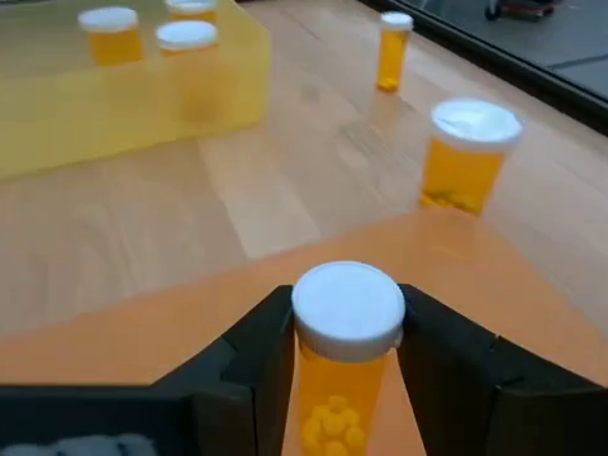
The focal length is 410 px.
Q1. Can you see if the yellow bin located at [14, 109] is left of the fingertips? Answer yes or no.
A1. yes

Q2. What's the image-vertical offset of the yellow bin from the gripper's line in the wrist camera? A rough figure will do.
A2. up by 4cm

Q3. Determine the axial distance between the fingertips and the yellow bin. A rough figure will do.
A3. about 17cm

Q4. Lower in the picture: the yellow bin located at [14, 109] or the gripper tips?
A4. the gripper tips

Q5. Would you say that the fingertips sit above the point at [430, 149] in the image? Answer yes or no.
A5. no

